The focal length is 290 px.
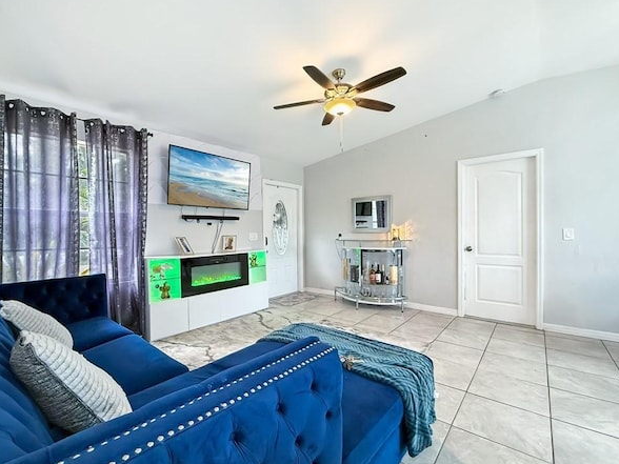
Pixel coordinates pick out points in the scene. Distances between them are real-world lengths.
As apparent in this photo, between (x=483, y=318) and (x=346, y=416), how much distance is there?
3620 millimetres

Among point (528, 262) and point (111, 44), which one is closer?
point (111, 44)

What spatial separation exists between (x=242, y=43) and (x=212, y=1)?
42cm

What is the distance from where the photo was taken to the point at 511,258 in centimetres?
387

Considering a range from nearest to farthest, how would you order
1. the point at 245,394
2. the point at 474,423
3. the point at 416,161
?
the point at 245,394, the point at 474,423, the point at 416,161

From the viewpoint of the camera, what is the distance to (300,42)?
98.5 inches

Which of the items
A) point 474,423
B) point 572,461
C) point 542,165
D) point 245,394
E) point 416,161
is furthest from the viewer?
point 416,161

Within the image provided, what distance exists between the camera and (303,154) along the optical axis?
5201mm

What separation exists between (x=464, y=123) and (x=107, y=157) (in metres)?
4.51

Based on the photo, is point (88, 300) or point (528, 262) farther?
point (528, 262)

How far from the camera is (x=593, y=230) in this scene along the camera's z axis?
3.37 m

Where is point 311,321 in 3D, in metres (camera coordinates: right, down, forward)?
(0.02, 1.22, 3.91)

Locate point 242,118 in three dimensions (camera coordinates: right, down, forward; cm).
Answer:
(-85, -144, 369)

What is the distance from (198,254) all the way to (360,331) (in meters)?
2.34

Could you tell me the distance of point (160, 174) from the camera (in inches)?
145

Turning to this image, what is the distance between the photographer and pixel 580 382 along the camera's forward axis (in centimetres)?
239

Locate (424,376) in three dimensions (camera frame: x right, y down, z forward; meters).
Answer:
(0.64, 0.80, 1.60)

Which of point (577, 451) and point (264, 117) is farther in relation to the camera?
point (264, 117)

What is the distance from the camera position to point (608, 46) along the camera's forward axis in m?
2.98

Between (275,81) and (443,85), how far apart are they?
1992 millimetres

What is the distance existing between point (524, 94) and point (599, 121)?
2.71 feet

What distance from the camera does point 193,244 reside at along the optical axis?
4013 mm

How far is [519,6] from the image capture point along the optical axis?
247 cm
